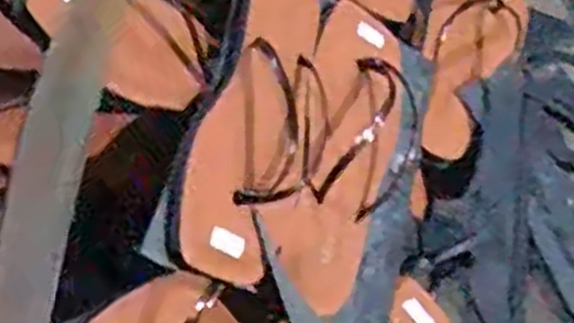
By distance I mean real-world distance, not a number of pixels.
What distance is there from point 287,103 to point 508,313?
0.781 ft

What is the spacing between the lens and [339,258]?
610mm

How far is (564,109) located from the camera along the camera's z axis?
0.786 metres

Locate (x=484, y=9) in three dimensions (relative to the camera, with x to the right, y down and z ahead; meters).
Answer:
(0.179, -0.139, 0.804)

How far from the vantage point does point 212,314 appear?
56.7cm

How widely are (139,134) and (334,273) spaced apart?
16.3cm

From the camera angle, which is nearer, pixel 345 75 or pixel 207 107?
pixel 207 107

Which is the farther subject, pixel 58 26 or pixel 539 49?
pixel 539 49

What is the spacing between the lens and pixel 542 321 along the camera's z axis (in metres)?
0.680

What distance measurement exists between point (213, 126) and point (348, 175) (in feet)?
0.362

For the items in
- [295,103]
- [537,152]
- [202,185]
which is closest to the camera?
[202,185]

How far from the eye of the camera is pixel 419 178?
2.296 feet

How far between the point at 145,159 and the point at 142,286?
84 millimetres

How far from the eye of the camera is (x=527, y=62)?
797 millimetres

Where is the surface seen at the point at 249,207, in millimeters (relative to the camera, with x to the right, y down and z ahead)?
(-25, 30, 571)

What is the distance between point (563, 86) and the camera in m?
0.800

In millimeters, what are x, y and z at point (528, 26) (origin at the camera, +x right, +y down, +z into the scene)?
(223, -125, 821)

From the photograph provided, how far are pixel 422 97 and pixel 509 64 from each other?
115 mm

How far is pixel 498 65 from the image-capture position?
780mm

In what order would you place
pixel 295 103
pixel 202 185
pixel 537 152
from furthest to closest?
pixel 537 152 > pixel 295 103 > pixel 202 185

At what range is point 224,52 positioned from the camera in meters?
0.585

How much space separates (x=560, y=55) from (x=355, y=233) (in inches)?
12.76

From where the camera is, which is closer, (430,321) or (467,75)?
(430,321)
